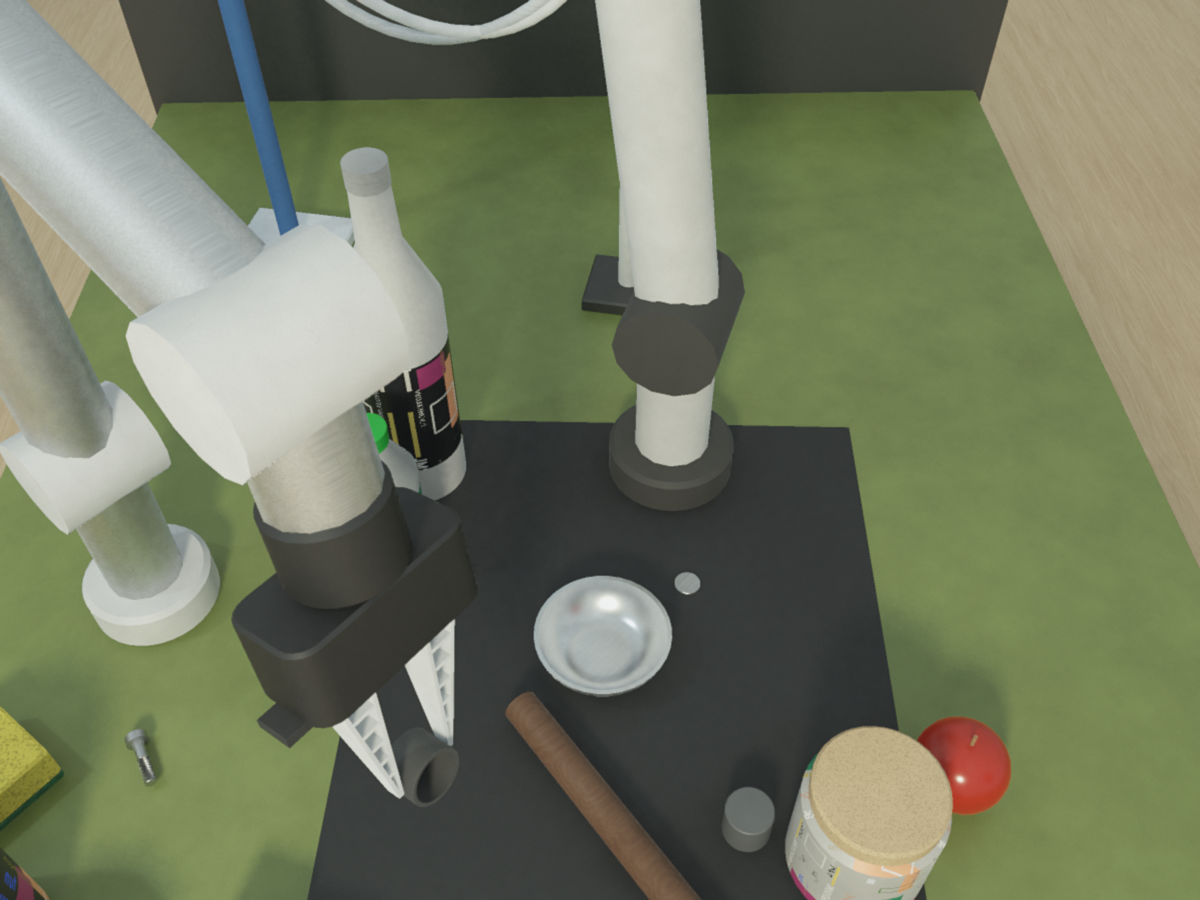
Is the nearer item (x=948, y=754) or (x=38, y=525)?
(x=948, y=754)

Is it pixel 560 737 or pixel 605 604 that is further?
pixel 605 604

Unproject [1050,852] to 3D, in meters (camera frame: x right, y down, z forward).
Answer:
(0.291, 0.260, 0.723)

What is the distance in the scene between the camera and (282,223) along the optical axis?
43.21 inches

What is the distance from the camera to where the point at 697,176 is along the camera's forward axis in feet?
2.322

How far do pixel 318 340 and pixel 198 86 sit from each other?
105.0 centimetres

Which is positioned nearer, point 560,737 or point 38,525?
point 560,737

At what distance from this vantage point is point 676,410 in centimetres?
84.8

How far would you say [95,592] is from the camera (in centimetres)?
81.6

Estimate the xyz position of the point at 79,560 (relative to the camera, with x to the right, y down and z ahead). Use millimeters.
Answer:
(-409, 87, 879)

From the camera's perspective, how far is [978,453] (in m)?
0.952

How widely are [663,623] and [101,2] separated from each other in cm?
266.6

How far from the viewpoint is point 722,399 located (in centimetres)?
99.5

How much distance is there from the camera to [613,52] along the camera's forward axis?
65.2cm

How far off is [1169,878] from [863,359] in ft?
1.615

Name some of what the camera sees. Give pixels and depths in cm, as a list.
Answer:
- cap (415,760): 58.0 cm
- jar (868,818): 63.1 cm

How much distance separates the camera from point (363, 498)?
455mm

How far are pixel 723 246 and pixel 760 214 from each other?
0.226ft
